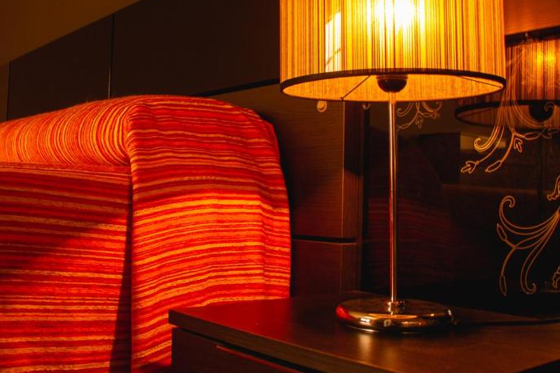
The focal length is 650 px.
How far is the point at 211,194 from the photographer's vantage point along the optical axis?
49.9 inches

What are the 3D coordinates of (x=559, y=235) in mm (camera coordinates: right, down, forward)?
(433, 76, 1022)

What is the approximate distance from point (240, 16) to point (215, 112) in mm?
431

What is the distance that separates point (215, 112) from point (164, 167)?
0.22 m

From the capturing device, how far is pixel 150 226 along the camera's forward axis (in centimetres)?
116

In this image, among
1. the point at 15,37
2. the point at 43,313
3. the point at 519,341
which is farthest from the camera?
the point at 15,37

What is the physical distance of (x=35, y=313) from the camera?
3.42 ft

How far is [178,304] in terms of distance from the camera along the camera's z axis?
3.85ft

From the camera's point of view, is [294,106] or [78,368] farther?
[294,106]

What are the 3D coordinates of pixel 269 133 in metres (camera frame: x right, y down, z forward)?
(-0.02, -0.12, 1.48)

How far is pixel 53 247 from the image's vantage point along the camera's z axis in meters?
1.07

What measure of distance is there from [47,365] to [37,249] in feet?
0.62

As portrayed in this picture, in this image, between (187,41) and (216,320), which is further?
(187,41)

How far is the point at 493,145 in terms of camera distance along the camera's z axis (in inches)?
43.5

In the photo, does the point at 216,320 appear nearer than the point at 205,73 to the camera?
Yes

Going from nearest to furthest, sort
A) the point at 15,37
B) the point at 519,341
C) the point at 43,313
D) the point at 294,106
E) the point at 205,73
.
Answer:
the point at 519,341, the point at 43,313, the point at 294,106, the point at 205,73, the point at 15,37

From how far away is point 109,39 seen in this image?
2305mm

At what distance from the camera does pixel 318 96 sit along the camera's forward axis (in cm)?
111

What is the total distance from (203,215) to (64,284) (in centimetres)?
29

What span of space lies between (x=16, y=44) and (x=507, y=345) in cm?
314

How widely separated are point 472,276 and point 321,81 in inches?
16.9

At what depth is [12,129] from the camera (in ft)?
5.44

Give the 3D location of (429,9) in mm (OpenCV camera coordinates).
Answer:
(199, -237, 861)
